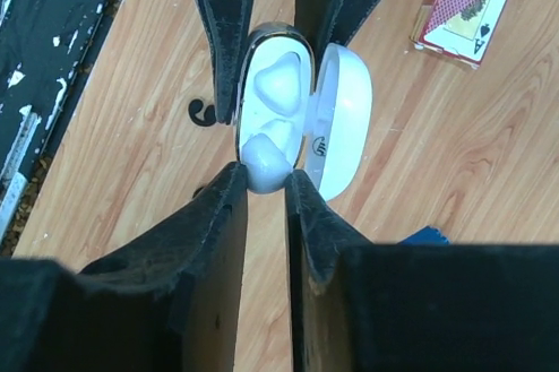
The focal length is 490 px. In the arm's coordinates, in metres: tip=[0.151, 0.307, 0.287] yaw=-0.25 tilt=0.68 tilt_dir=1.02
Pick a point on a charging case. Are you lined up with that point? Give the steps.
Charging case: at (304, 122)
Going straight down, the gripper lands at: (265, 175)
Gap right in the picture ≈ 0.015 m
Gap up in the picture ≈ 0.013 m
Picture right, in the arm's axes = (cos(yaw), sin(yaw)) = (cos(-0.25), sin(-0.25)) = (0.969, -0.247)
Picture up, in the arm's axes = (-sin(yaw), cos(yaw)) = (0.247, 0.969)
Move = gap right * picture right + gap up * picture up = 0.015 * (0.969, -0.247) + 0.013 * (0.247, 0.969) = (0.018, 0.009) m
New position = tip + move = (0.151, 0.307) + (0.018, 0.009) = (0.169, 0.316) m
Length of the move = sqrt(0.018^2 + 0.009^2) = 0.02012 m
Lined up (within 0.02 m)? 0.02012 >= 0.02, so no
